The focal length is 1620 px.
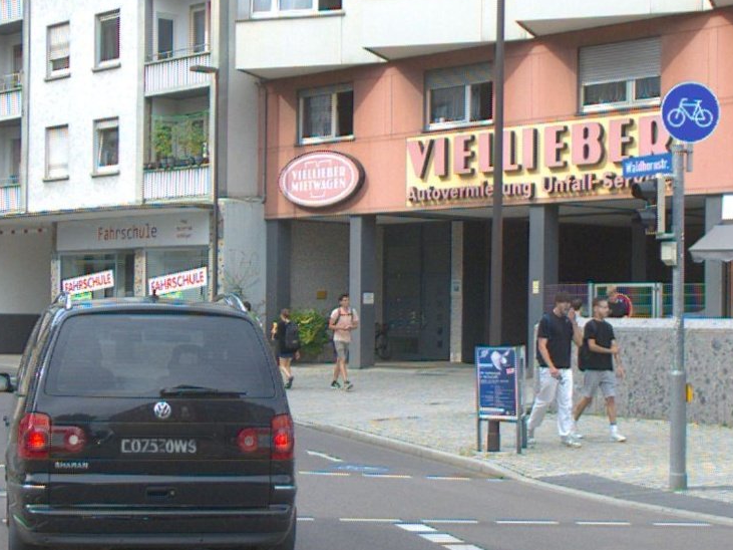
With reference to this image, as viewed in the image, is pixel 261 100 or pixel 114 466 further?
pixel 261 100

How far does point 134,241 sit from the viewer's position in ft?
142

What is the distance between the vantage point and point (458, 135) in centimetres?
3655

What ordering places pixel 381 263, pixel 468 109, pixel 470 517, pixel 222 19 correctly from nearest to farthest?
pixel 470 517 < pixel 468 109 < pixel 222 19 < pixel 381 263

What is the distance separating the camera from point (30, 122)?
1860 inches

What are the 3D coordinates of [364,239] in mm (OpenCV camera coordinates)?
(-73, -803, 38994)

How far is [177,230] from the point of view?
4187 centimetres

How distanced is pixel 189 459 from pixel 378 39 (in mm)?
27745

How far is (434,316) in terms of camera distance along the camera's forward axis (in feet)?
139

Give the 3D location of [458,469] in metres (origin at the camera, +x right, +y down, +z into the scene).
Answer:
(1.10, 2.22, 19.48)

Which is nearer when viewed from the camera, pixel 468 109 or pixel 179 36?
pixel 468 109

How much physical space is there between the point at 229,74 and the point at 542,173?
988cm

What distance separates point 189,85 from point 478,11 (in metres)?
9.51

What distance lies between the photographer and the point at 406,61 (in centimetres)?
3768

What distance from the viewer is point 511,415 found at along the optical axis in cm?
2034

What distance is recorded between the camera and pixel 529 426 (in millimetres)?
20987

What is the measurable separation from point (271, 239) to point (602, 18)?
12.0 m

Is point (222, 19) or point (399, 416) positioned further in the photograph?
point (222, 19)

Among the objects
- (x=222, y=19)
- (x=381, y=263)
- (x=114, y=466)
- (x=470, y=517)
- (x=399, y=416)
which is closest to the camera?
(x=114, y=466)

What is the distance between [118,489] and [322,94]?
31.8m

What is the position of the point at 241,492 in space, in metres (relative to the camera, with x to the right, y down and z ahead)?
(-0.70, 1.15, 8.94)

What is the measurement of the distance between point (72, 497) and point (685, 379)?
52.8ft

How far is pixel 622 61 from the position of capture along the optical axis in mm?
33543
